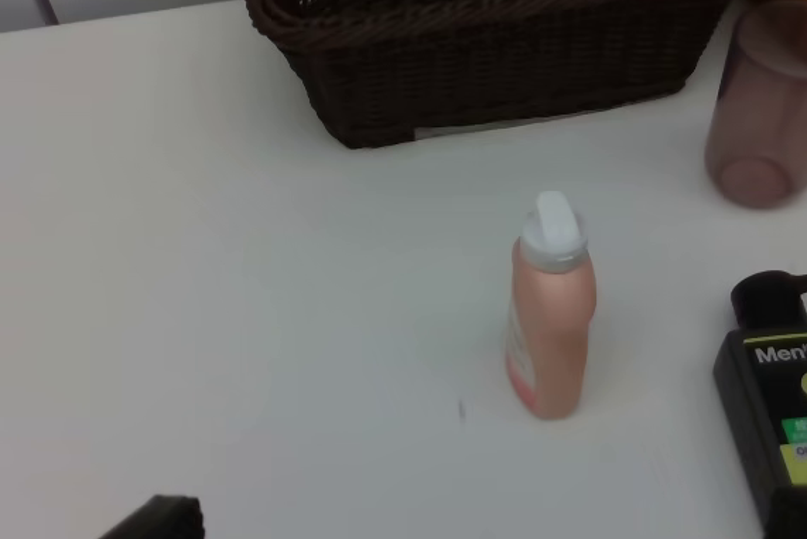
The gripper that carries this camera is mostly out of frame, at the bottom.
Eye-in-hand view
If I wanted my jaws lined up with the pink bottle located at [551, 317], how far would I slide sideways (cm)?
Right by 3.6 centimeters.
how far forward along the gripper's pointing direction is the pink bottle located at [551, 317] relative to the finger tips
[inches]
8.8 inches.
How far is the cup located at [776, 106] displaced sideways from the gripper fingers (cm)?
Right by 15.8 centimeters.
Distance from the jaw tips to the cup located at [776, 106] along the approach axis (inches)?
13.2 inches.
